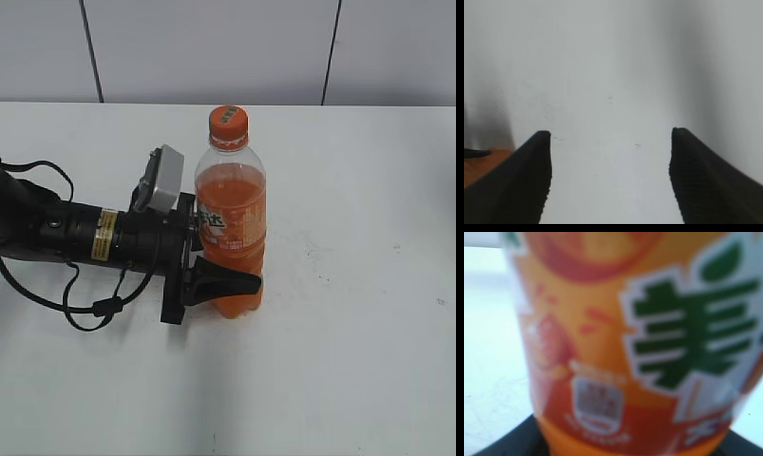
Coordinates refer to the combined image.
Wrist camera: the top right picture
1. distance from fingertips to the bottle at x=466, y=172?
29.6 cm
